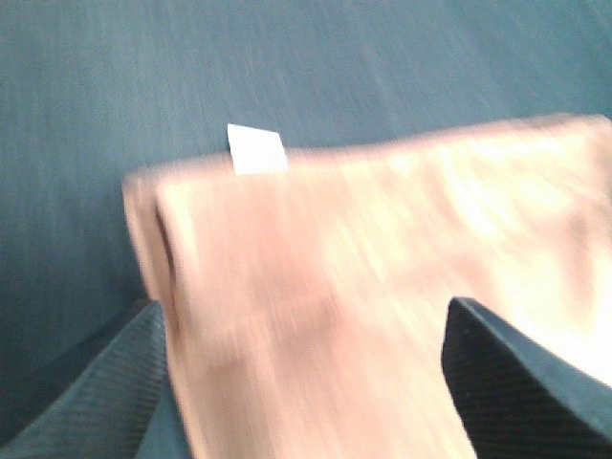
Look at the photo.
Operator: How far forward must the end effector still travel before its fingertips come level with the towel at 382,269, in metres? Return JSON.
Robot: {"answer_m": 0.095}
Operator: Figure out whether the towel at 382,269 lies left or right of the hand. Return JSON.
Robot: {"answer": "right"}
